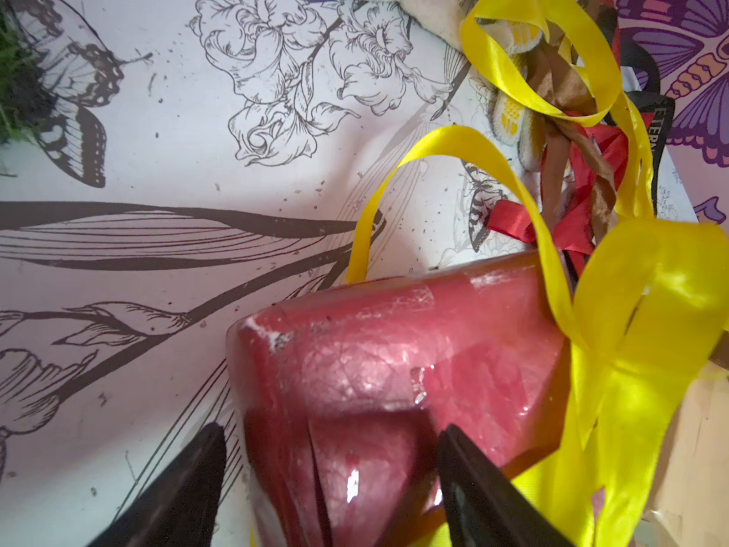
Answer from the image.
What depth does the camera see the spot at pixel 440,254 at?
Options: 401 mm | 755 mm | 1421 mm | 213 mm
213 mm
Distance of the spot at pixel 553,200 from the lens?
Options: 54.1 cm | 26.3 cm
26.3 cm
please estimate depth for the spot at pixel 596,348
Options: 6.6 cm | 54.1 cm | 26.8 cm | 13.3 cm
13.3 cm
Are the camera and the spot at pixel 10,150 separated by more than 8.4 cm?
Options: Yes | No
Yes
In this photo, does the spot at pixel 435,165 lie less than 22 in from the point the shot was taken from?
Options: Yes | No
Yes
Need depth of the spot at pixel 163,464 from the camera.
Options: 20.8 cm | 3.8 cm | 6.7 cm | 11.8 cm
11.8 cm
